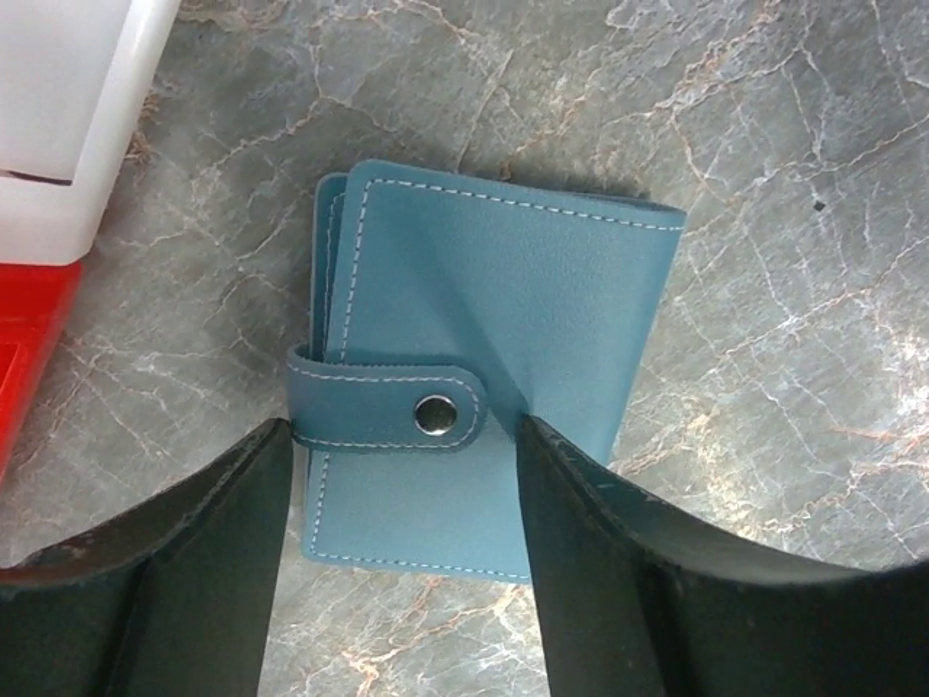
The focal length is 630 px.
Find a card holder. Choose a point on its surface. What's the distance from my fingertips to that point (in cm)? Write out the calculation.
Where the fingertips would meet: pixel (402, 429), depth ≈ 14.9 cm
Card holder: pixel (488, 282), depth ≈ 13.2 cm
Ahead = object depth - fingertip depth = 13.2 - 14.9 = -1.7 cm
Right of the fingertips ≈ 1.8 cm
Down from the fingertips ≈ -3.3 cm
Total distance = sqrt(ahead^2 + right^2 + down^2) = sqrt((-1.7)^2 + 1.8^2 + (-3.3)^2) = 4.1 cm
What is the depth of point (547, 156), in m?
0.138
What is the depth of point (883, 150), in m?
0.143
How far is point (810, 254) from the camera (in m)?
0.153
